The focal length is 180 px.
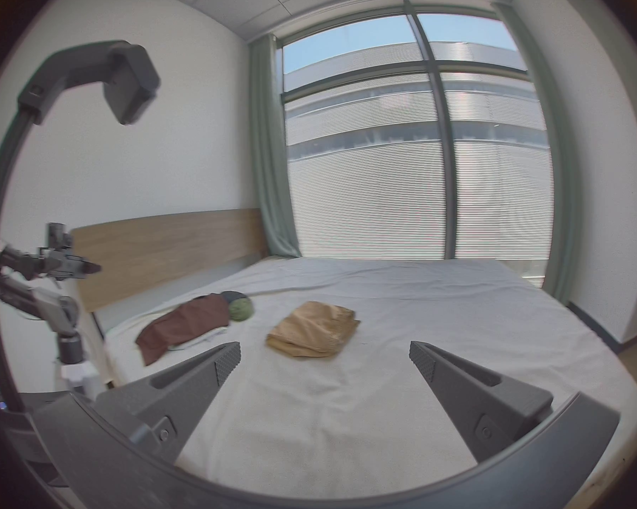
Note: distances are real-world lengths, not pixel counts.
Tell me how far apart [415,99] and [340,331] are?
5.875 feet

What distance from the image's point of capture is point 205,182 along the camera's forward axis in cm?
117.3

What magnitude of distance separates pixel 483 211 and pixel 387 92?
1.262 metres

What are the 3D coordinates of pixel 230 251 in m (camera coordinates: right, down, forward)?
(-0.687, -0.024, 1.360)

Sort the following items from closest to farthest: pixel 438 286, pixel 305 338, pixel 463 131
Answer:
pixel 305 338 → pixel 438 286 → pixel 463 131

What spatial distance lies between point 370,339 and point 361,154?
55.41 inches

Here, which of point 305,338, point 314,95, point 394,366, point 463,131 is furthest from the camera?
point 314,95

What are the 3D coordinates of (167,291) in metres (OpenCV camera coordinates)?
(-0.896, 0.220, 0.901)

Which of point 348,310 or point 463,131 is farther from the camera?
point 463,131

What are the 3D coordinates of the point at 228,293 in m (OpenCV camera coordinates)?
(-0.431, 0.188, 0.821)

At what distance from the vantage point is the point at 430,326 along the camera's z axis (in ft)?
1.718

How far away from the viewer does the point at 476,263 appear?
1020mm

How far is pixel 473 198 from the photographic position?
3.554 feet

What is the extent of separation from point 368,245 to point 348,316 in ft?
3.460

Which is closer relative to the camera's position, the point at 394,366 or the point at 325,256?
the point at 394,366

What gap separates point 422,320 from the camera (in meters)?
0.565

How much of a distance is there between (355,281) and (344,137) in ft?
4.006

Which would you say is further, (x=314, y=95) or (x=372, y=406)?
(x=314, y=95)

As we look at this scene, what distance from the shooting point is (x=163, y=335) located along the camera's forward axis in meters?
0.496

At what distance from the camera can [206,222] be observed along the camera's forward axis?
1.160 m

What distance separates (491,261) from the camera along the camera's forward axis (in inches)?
39.66

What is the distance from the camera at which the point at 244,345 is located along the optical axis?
0.538m

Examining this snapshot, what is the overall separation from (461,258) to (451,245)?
137mm
